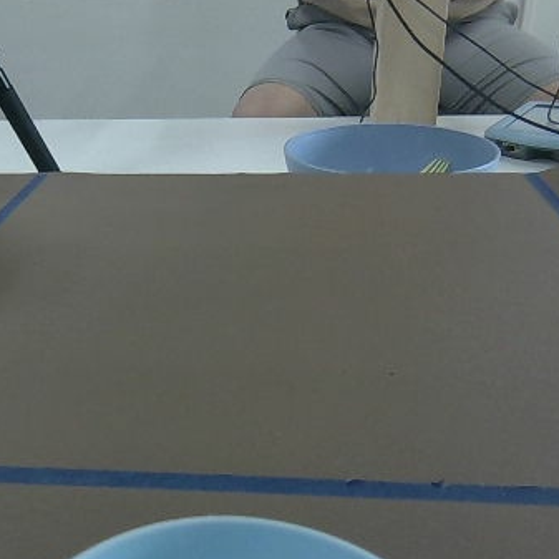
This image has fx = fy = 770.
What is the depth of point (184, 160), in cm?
106.6
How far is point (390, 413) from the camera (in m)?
0.324
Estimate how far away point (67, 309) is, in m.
0.423
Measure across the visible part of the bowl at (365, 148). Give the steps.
Real size ≈ 19.8 cm
Edge pixels: (284, 148), (498, 148)
Size in pixels = 498 − 284 = 214 px
